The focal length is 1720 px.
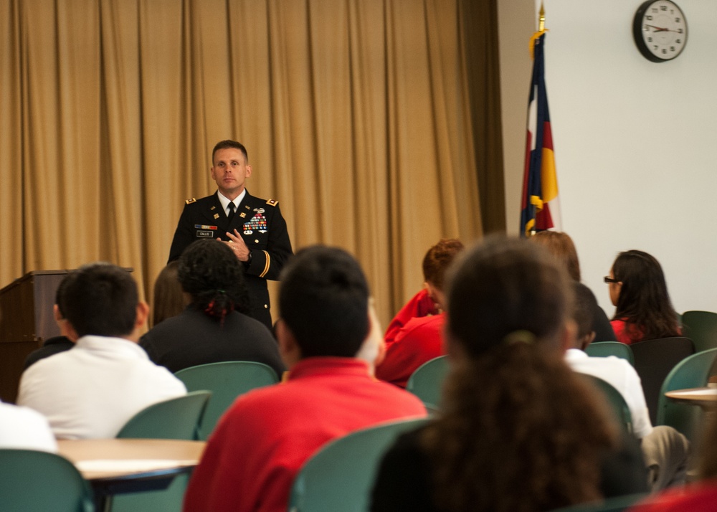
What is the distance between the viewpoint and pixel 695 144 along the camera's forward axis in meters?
13.5

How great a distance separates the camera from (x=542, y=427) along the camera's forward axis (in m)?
1.97

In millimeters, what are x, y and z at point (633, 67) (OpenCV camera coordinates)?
(2099, -1437, 13139)

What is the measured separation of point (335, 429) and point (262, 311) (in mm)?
6928

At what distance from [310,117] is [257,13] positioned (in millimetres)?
930

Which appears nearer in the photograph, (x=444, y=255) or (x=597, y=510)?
(x=597, y=510)

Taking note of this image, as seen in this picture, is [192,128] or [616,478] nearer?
[616,478]

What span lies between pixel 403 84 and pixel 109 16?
262 centimetres

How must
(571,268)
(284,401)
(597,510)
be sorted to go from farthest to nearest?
(571,268) > (284,401) > (597,510)

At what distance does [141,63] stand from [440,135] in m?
2.66

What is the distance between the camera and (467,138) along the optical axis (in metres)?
14.2

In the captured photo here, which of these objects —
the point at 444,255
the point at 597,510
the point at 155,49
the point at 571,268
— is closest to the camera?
the point at 597,510

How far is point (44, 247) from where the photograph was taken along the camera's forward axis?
12170 millimetres

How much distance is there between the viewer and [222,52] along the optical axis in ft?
42.9

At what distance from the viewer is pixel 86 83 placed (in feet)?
40.8

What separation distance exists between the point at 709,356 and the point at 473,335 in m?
4.10

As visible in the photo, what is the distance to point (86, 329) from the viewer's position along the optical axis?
4.64 metres

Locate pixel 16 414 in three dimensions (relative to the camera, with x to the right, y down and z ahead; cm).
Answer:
(-69, 32, 348)

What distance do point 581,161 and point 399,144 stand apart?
1.70 metres

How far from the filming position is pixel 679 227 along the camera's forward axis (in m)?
13.4

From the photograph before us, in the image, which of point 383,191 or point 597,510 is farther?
point 383,191

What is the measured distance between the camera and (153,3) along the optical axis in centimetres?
1280

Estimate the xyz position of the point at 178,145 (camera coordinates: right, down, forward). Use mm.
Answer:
(-1343, -828, 12870)
